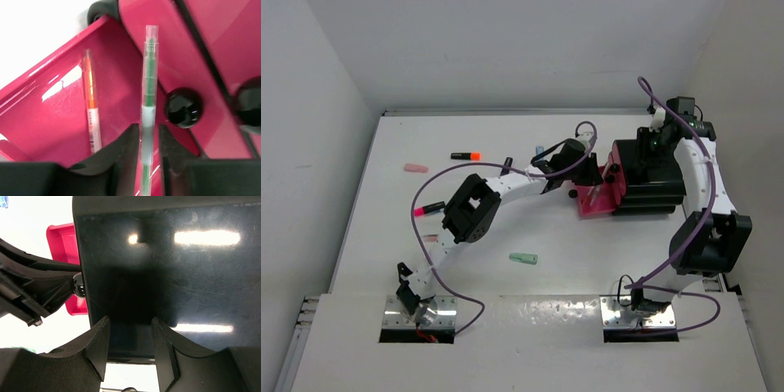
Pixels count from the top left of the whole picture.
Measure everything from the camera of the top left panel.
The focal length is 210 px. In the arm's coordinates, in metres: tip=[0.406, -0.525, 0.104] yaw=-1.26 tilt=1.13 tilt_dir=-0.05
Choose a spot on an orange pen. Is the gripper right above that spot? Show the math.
Orange pen: at (90, 103)
Going straight down, the gripper lands at: (147, 128)
Gap right in the picture ≈ -0.021 m
Gap up in the picture ≈ 0.024 m
Picture right, in the arm's axes = (cos(yaw), sin(yaw)) = (cos(-1.26), sin(-1.26)) = (0.306, -0.952)
Picture up, in the arm's axes = (-sin(yaw), cos(yaw)) = (0.952, 0.306)
Move = gap right · picture right + gap up · picture up = -0.021 · (0.306, -0.952) + 0.024 · (0.952, 0.306) = (0.016, 0.027) m
Goal = tip + move = (0.406, -0.525) + (0.016, 0.027) = (0.422, -0.498) m
Distance to move = √(0.016² + 0.027²) = 0.031 m
Lined up (within 0.02 m)? 0.031 ≥ 0.02, so no
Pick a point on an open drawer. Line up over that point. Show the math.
Open drawer: at (55, 129)
Going straight down, the gripper lands at: (147, 128)
Gap right in the picture ≈ -0.048 m
Gap up in the picture ≈ 0.001 m
Picture right, in the arm's axes = (cos(yaw), sin(yaw)) = (cos(-1.26), sin(-1.26)) = (0.306, -0.952)
Picture up, in the arm's axes = (-sin(yaw), cos(yaw)) = (0.952, 0.306)
Move = gap right · picture right + gap up · picture up = -0.048 · (0.306, -0.952) + 0.001 · (0.952, 0.306) = (-0.014, 0.046) m
Goal = tip + move = (0.406, -0.525) + (-0.014, 0.046) = (0.392, -0.479) m
Distance to move = √((-0.014)² + 0.046²) = 0.048 m
Lined up to begin with (within 0.02 m)? 0.048 ≥ 0.02, so no
